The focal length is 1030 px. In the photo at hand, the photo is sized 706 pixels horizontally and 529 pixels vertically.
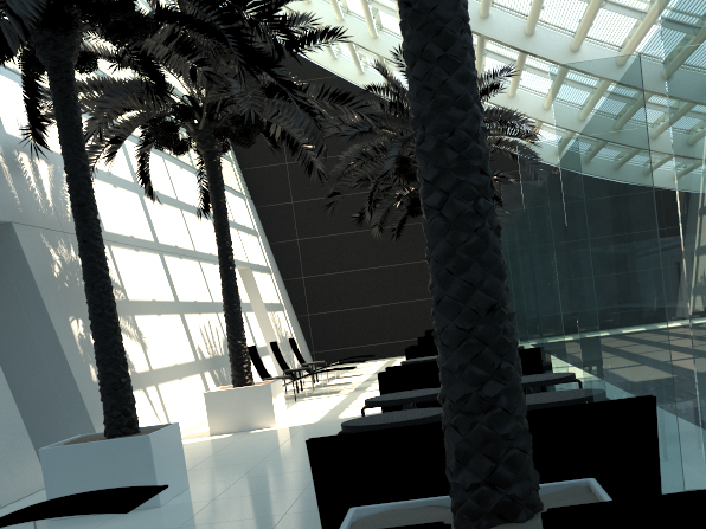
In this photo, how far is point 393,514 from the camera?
12.9 feet

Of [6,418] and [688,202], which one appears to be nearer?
[688,202]

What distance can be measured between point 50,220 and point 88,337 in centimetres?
178

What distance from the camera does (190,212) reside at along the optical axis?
80.5 feet

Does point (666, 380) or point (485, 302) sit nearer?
point (485, 302)

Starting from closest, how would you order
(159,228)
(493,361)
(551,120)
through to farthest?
(493,361)
(159,228)
(551,120)

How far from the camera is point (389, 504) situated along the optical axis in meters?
4.08

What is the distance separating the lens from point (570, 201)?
5.90 m

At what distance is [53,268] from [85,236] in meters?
5.15

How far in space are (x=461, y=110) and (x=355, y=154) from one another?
1895 cm

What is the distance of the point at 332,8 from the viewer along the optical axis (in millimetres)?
27904

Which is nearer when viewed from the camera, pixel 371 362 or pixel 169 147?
pixel 169 147

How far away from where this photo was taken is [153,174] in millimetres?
22453

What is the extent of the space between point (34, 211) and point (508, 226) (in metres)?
6.86

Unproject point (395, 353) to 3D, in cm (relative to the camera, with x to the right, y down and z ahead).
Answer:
(138, 292, 3397)

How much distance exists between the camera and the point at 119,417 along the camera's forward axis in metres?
9.53

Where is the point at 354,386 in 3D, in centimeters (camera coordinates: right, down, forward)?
(3, 259, 2188)

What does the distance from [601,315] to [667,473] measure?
999mm

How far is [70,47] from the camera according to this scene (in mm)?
9778

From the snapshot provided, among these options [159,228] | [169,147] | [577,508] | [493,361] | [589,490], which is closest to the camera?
[577,508]

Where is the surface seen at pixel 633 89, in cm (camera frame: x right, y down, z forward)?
(156, -96, 589)

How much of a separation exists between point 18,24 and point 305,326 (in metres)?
26.6

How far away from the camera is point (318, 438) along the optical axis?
4.78 metres
